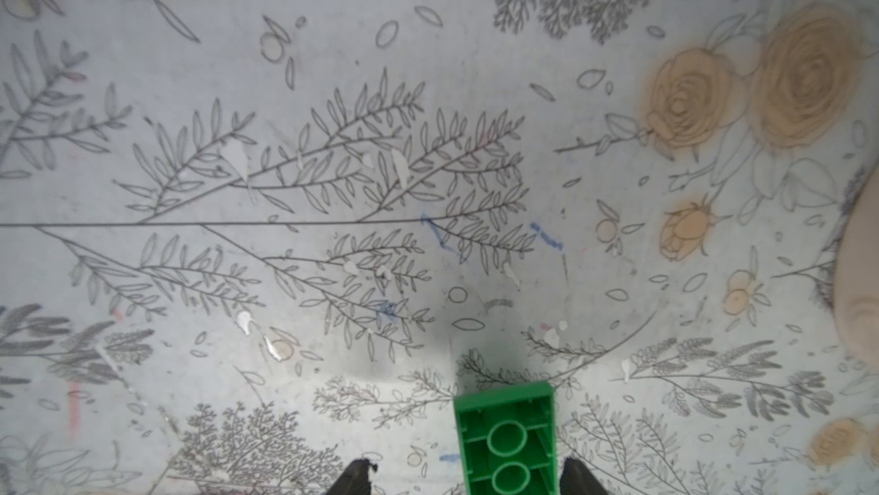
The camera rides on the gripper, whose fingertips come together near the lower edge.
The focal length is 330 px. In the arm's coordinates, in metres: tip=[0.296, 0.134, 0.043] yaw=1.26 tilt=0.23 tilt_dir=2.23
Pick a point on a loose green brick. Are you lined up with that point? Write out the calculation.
Loose green brick: pixel (506, 455)
Spot straight below the gripper: (462, 448)
Offset right in the picture: about 0.015 m
Offset up in the picture: about -0.003 m
Picture right, in the arm's axes = (cos(yaw), sin(yaw)) = (cos(1.26), sin(1.26)) = (0.306, 0.952)
Picture up, in the arm's axes = (-sin(yaw), cos(yaw)) = (-0.952, 0.306)
Move = offset right * picture right + offset up * picture up = 0.015 * (0.306, 0.952) + (-0.003) * (-0.952, 0.306) = (0.007, 0.013) m
Goal = tip + move = (0.296, 0.134) + (0.007, 0.013) = (0.303, 0.147) m
Length of the move = sqrt(0.007^2 + 0.013^2) = 0.015 m
Lined up (within 0.02 m)? 0.015 < 0.02, so yes
